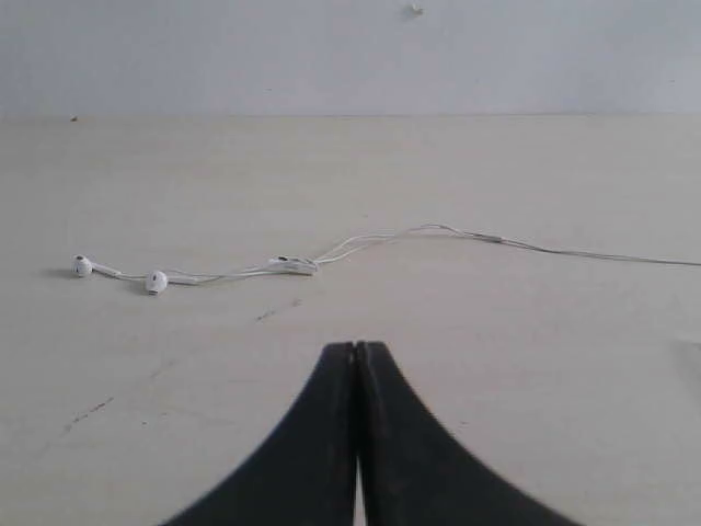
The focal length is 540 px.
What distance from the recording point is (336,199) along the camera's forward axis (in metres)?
0.507

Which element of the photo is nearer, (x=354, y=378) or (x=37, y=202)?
(x=354, y=378)

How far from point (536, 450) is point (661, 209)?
31.8 centimetres

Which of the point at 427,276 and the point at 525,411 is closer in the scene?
the point at 525,411

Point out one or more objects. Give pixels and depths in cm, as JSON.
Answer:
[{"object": "earbuds", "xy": [157, 281], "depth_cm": 39.5}]

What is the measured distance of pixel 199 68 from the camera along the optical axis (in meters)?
0.627

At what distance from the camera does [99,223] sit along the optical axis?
1.529ft

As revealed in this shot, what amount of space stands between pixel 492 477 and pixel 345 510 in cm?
1.9

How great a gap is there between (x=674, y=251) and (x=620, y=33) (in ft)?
1.038

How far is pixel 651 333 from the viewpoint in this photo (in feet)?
1.230

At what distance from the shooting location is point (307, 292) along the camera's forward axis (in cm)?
39.9

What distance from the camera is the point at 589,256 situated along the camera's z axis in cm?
44.6

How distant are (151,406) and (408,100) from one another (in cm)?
48.2

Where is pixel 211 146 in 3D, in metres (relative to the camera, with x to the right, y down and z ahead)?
(-0.150, -0.101, 0.593)

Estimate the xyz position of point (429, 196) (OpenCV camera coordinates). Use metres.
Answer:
(0.078, -0.040, 0.518)

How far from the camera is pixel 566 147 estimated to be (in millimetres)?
615

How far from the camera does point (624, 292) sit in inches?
16.16

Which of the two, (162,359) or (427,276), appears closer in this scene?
(162,359)
